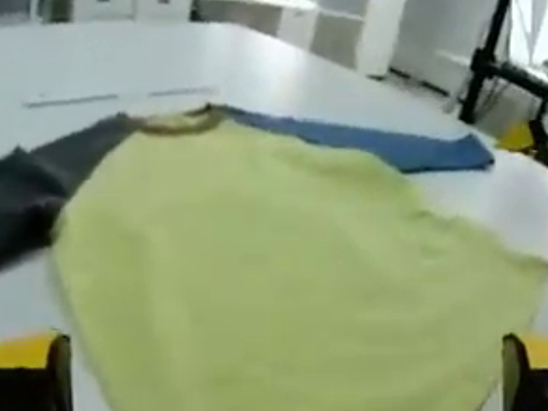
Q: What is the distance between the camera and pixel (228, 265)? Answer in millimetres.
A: Approx. 266 millimetres.
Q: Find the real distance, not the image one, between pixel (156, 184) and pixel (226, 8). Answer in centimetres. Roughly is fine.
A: Approx. 337 centimetres.
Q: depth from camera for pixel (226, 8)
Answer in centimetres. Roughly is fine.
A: Approx. 321 centimetres.
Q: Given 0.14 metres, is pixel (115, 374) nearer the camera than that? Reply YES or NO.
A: NO.
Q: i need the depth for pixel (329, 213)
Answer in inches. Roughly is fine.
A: Approx. 14 inches.
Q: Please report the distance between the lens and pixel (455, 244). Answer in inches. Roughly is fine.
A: Approx. 13 inches.
